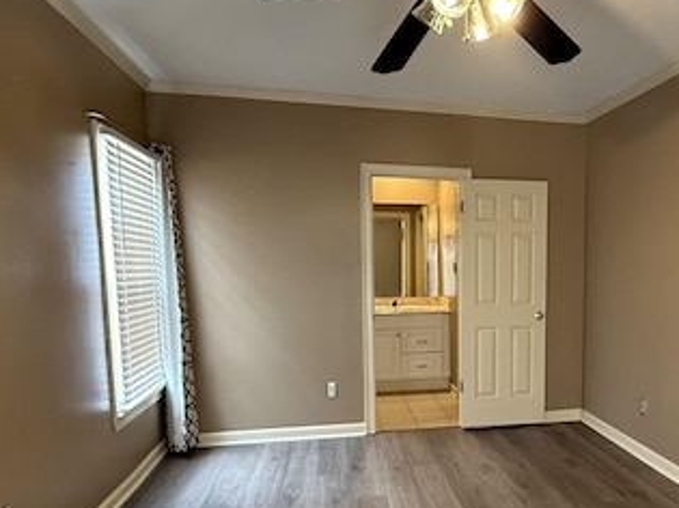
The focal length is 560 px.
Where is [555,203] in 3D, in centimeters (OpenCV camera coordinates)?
(186, -43, 450)

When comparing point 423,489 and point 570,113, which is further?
point 570,113

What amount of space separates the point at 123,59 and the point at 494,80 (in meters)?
2.30

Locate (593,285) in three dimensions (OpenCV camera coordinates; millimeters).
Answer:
(2148, 258, 4296)

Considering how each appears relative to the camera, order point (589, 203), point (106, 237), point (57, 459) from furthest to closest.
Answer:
point (589, 203) > point (106, 237) > point (57, 459)

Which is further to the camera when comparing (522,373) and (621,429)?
(522,373)

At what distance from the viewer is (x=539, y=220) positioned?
4480 mm

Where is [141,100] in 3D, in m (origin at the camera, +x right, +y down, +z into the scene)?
(-1.23, -1.00, 4.37)

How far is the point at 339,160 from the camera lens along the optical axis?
446cm

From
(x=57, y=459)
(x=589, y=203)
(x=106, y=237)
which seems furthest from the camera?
(x=589, y=203)

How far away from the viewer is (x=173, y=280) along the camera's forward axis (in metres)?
4.33

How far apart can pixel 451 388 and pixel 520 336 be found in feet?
5.59

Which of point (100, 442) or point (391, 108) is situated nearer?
point (100, 442)

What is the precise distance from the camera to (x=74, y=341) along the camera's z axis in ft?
9.92

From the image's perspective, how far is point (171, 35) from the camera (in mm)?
3534

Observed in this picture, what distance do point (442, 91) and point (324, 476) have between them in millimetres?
2809

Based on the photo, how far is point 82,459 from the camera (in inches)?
120

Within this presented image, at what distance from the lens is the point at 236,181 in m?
4.44

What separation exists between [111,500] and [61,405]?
2.63ft

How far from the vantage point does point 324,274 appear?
4449mm

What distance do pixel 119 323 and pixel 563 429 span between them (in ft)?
10.8

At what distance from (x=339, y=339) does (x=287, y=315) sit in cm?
43

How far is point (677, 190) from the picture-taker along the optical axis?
313 cm
